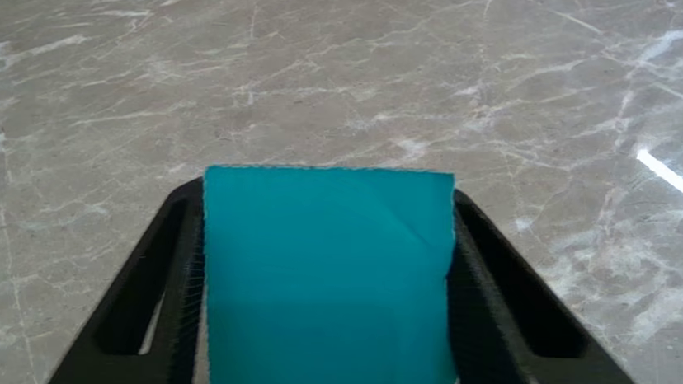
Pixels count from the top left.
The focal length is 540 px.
From the viewpoint of this photo, the spot at pixel (242, 72) is 222 mm away.
Of the spot at pixel (360, 383) and the spot at pixel (449, 47), the one nearer the lens is the spot at pixel (360, 383).
Compared with the spot at pixel (575, 171), the spot at pixel (230, 91) is farther from the lens by 37 mm.
Weighing the spot at pixel (85, 299) against the spot at pixel (585, 52) for camera distance, the nearer is the spot at pixel (85, 299).
Measured in 3D, the distance from the spot at pixel (360, 383) to the spot at pixel (230, 91) is 142 mm.
